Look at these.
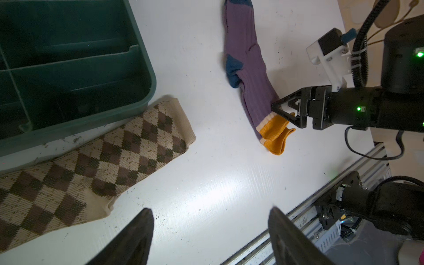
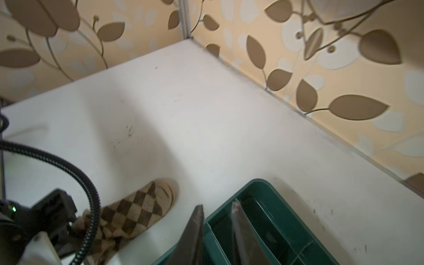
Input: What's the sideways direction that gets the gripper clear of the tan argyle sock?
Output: Right
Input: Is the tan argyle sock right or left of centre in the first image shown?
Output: Left
